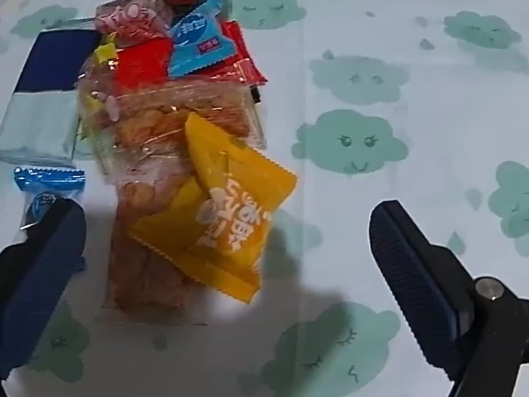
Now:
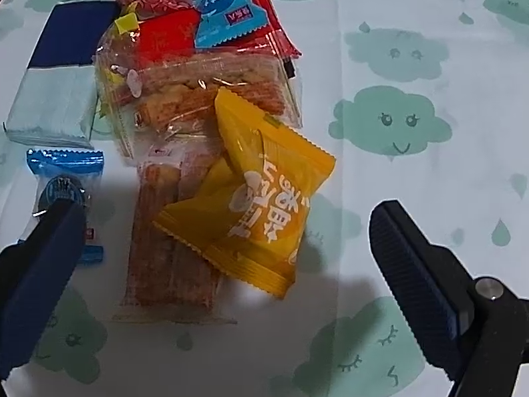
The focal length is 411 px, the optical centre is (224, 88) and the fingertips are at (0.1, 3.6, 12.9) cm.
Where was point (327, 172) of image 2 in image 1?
[289, 189]
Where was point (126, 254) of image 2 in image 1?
[106, 262]
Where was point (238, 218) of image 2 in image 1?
[204, 230]
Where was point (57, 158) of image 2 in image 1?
[42, 176]
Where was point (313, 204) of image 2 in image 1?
[275, 218]
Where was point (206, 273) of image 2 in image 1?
[178, 278]
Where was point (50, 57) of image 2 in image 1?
[35, 82]
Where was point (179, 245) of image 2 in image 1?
[153, 254]
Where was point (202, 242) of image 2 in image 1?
[173, 251]
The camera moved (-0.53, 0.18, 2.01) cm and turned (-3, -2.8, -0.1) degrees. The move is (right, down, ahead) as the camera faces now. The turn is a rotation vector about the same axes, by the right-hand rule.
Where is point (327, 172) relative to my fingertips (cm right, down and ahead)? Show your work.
Match in image 1: (289, 189)
Lens distortion: too large to triangulate
Estimated depth ≈ 18.4 cm
Right of the camera ≈ 4.8 cm
Down from the camera ≈ 3.9 cm
From the fingertips = (right, down, depth) − fingertips = (4.8, 3.9, 18.4) − (0.1, 3.6, 12.9) = (4.7, 0.3, 5.5) cm
Would closing now pinch that exact spot? no
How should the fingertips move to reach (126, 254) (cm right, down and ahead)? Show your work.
Match in image 1: (106, 262)
Lens distortion: too large to triangulate
Estimated depth ≈ 18.2 cm
Right of the camera ≈ -4.7 cm
Down from the camera ≈ 8.0 cm
From the fingertips = (right, down, depth) − fingertips = (-4.7, 8.0, 18.2) − (0.1, 3.6, 12.9) = (-4.8, 4.4, 5.3) cm
Would closing now pinch that exact spot? no
